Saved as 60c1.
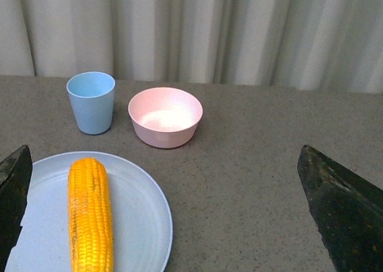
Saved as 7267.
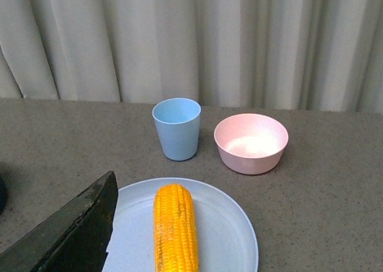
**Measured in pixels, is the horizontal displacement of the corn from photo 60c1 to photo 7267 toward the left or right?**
right

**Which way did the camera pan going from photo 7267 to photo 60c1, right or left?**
right

